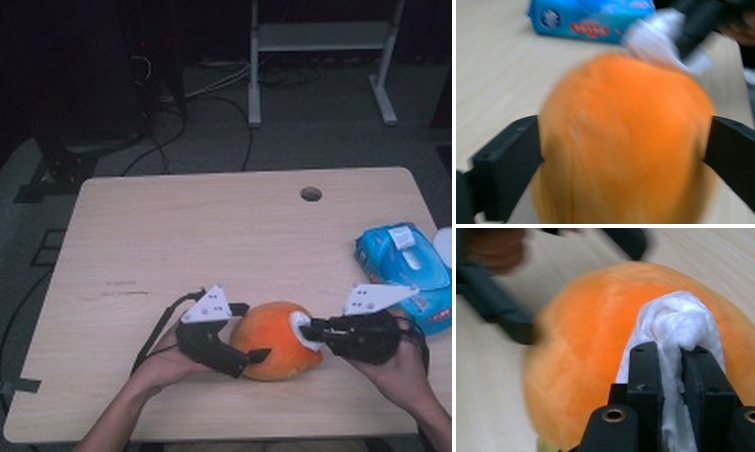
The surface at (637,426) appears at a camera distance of 64 mm.
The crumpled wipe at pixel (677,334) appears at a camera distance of 90 mm.
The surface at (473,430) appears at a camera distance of 222 mm.
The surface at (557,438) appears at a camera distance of 113 mm.
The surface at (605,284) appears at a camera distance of 131 mm.
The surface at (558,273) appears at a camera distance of 331 mm.
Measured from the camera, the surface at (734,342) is 111 mm away.
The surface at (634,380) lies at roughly 77 mm from the camera.
